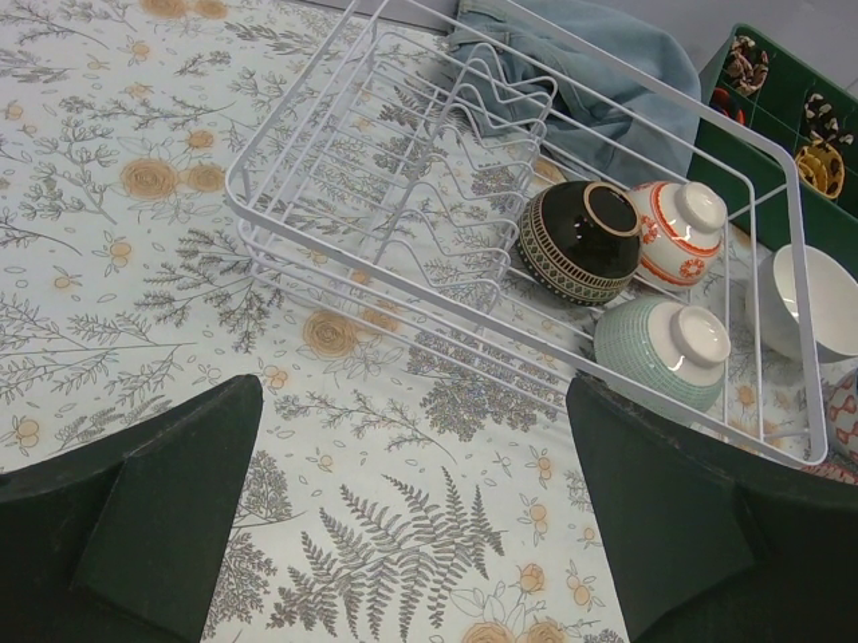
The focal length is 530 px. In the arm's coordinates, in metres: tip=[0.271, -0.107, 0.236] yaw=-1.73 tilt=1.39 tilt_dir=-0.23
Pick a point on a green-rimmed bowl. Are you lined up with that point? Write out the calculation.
Green-rimmed bowl: pixel (668, 344)
Where the gripper would land if it went straight down: (303, 512)
Gap right in the picture ≈ 0.242 m
Gap up in the picture ≈ 0.119 m
Picture right, in the arm's axes = (cos(yaw), sin(yaw)) = (cos(-1.73), sin(-1.73)) = (-0.159, -0.987)
Picture up, in the arm's axes = (-sin(yaw), cos(yaw)) = (0.987, -0.159)
Move = gap right * picture right + gap up * picture up = 0.242 * (-0.159, -0.987) + 0.119 * (0.987, -0.159) = (0.079, -0.258) m
New position = tip + move = (0.271, -0.107) + (0.079, -0.258) = (0.350, -0.365) m
Distance to move = sqrt(0.079^2 + (-0.258)^2) = 0.270 m
Lined up (within 0.02 m)? 0.270 >= 0.02, so no
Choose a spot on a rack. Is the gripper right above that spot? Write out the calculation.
Rack: pixel (373, 200)
Where the gripper would land if it went straight down: (303, 512)
Gap right in the picture ≈ 0.031 m
Gap up in the picture ≈ 0.257 m
Picture right, in the arm's axes = (cos(yaw), sin(yaw)) = (cos(-1.73), sin(-1.73)) = (-0.159, -0.987)
Picture up, in the arm's axes = (-sin(yaw), cos(yaw)) = (0.987, -0.159)
Move = gap right * picture right + gap up * picture up = 0.031 * (-0.159, -0.987) + 0.257 * (0.987, -0.159) = (0.249, -0.071) m
New position = tip + move = (0.271, -0.107) + (0.249, -0.071) = (0.520, -0.178) m
Distance to move = sqrt(0.249^2 + (-0.071)^2) = 0.259 m
Lined up (within 0.02 m)? 0.259 >= 0.02, so no
